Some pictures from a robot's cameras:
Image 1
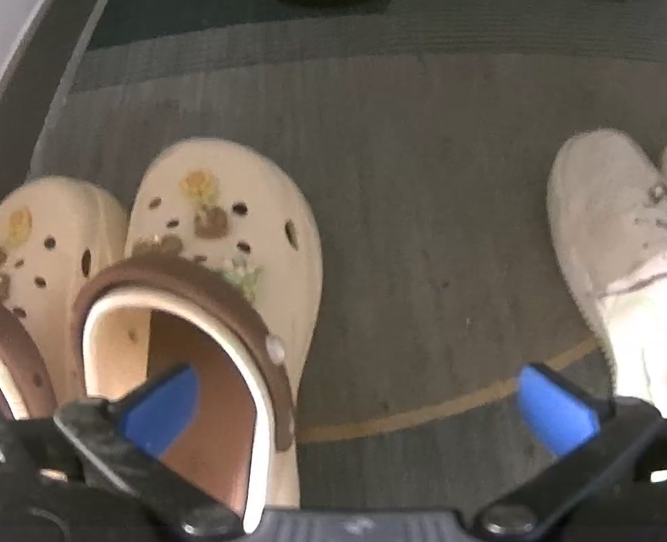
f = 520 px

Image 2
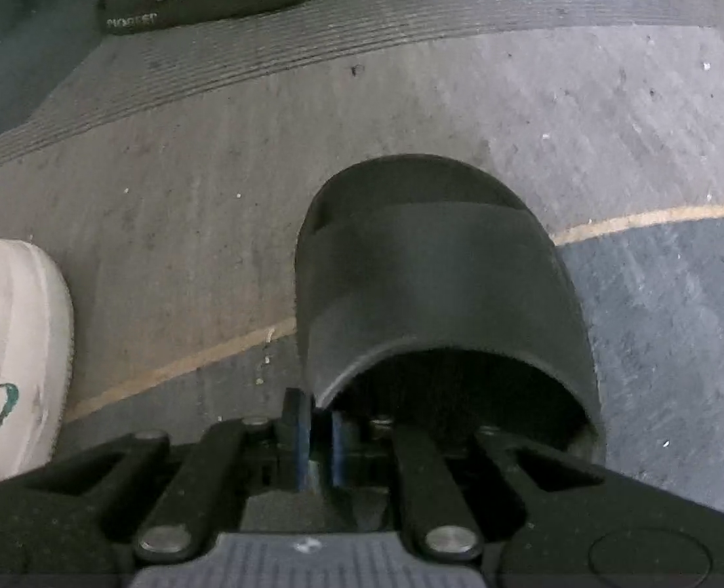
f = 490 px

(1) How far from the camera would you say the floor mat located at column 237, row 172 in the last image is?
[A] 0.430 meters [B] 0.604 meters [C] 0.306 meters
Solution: [C] 0.306 meters
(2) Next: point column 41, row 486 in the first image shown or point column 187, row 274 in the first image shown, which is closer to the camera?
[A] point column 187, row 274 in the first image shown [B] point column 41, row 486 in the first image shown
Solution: [B] point column 41, row 486 in the first image shown
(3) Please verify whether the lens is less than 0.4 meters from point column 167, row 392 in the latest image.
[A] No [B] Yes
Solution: [B] Yes
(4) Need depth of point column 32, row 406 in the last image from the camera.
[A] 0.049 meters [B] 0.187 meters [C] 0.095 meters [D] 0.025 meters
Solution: [B] 0.187 meters
